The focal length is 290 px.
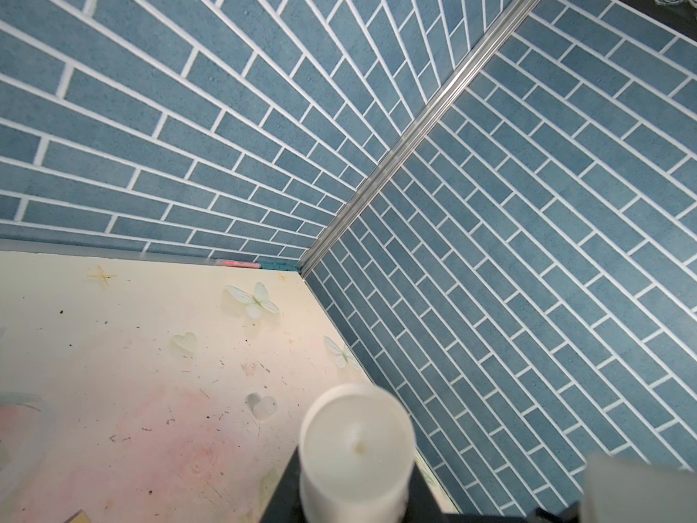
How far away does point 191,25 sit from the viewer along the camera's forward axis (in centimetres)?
34.4

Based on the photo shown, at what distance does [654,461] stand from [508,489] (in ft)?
0.845

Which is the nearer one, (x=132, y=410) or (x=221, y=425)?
(x=132, y=410)

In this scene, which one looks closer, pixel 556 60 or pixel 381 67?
pixel 381 67

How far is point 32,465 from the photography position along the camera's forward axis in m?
0.236

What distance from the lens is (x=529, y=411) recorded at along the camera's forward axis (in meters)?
0.586

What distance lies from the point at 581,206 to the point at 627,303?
185 mm

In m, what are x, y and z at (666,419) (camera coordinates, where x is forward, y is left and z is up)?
(0.488, -0.556, -0.257)

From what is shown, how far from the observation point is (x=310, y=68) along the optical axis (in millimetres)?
463

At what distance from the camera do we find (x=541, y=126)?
0.617 meters

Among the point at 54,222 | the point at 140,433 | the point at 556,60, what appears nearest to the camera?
the point at 140,433

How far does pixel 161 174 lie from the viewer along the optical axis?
43.6 cm

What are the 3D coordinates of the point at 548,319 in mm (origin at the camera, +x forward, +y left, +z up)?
(583, -405, -112)

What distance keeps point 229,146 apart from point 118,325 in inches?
11.16

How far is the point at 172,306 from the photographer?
0.447 meters

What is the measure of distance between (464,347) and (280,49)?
0.621m

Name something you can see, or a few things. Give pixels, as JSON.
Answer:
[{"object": "white plastic glue-stick tube", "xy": [356, 446]}]

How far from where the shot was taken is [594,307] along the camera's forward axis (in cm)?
55.0
